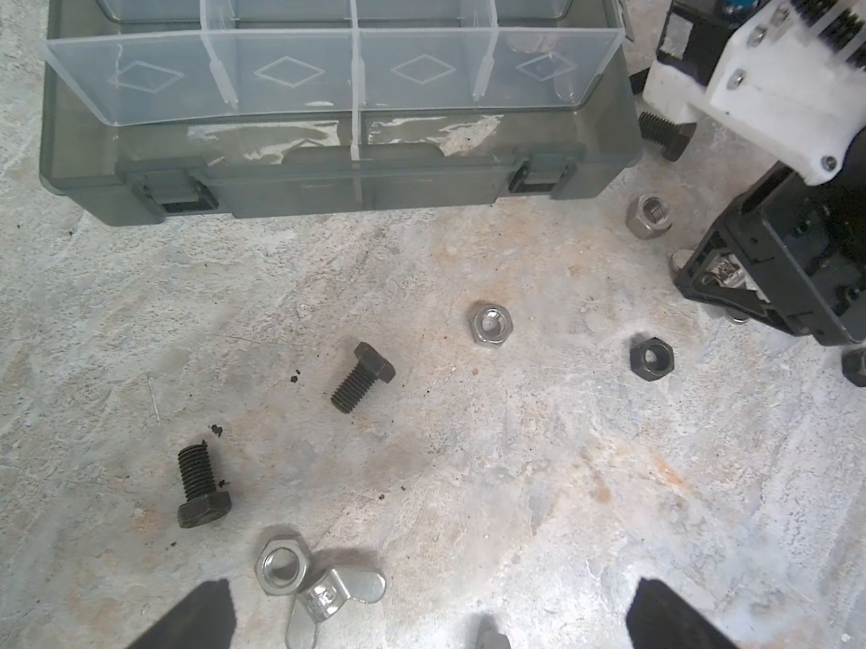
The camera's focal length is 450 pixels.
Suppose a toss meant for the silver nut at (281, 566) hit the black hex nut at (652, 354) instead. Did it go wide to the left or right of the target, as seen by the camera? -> Right
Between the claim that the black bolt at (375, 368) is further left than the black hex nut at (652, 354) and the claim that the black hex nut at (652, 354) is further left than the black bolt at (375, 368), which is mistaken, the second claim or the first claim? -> The second claim
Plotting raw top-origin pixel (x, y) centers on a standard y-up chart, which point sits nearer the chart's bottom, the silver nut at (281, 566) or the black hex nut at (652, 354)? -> The black hex nut
